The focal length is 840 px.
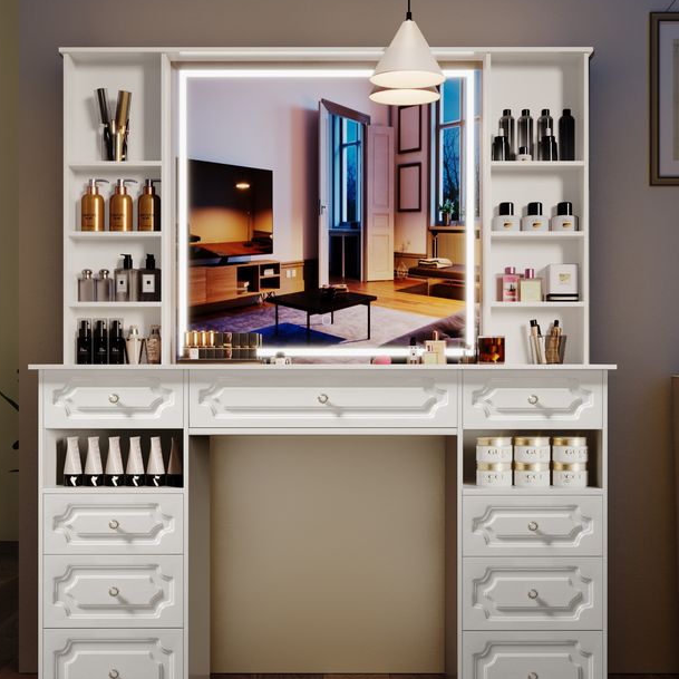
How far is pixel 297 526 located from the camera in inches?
121

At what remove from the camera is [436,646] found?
306 centimetres

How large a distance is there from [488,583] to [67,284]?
1749 mm

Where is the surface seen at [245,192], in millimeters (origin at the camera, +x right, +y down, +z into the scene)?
(-342, -537, 3083)

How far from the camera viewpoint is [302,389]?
8.72ft

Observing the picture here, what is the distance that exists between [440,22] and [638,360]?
56.3 inches

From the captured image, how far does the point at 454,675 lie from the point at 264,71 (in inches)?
86.3

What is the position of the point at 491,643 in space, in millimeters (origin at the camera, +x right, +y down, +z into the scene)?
(479, 962, 2618)

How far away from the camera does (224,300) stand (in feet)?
10.1

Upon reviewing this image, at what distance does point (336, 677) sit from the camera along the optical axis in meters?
3.03

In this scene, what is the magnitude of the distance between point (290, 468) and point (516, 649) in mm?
1006

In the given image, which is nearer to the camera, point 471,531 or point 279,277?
point 471,531

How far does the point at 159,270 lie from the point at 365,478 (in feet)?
3.46

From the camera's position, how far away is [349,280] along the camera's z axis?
3110mm

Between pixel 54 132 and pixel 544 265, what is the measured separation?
186cm

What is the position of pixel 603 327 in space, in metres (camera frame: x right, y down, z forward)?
(0.97, -0.05, 3.07)

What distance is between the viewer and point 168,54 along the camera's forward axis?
297cm

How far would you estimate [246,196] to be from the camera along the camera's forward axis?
3.08 meters

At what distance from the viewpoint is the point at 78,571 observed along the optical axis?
264 cm
